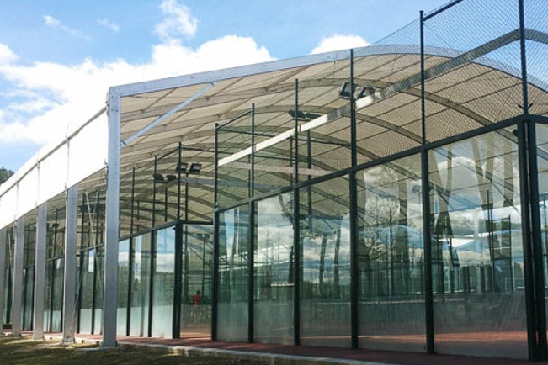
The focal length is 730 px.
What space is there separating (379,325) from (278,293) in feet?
12.4

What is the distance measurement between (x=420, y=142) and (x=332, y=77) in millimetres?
5026

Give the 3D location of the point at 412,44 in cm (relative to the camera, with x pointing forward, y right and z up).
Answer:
(1316, 252, 253)

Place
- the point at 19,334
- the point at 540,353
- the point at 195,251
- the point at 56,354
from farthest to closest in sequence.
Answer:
the point at 19,334 → the point at 195,251 → the point at 56,354 → the point at 540,353

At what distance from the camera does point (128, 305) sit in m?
25.3

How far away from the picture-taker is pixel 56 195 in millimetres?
22649

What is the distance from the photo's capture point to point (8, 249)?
37448 millimetres

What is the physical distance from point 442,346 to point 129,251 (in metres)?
15.8

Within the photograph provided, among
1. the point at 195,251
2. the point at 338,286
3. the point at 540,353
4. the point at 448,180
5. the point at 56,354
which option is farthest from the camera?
the point at 195,251

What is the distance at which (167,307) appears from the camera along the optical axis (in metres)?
22.6

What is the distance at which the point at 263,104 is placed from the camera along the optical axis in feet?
62.9

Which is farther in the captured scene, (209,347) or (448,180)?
(209,347)

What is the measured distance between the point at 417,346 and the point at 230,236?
25.7ft

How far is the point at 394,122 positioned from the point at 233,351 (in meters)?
5.21

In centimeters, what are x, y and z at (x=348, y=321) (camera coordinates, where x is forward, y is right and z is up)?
(1389, 144, -267)

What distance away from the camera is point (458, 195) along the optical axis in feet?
37.5

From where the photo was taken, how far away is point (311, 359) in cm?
1061

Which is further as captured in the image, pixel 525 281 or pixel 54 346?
pixel 54 346

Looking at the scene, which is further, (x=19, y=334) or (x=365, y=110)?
(x=19, y=334)

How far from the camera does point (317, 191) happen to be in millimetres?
15283

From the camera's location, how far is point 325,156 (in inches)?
602

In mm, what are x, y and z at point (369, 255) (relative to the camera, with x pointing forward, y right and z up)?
(13574, 1785, -1365)

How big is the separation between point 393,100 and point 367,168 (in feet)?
4.50
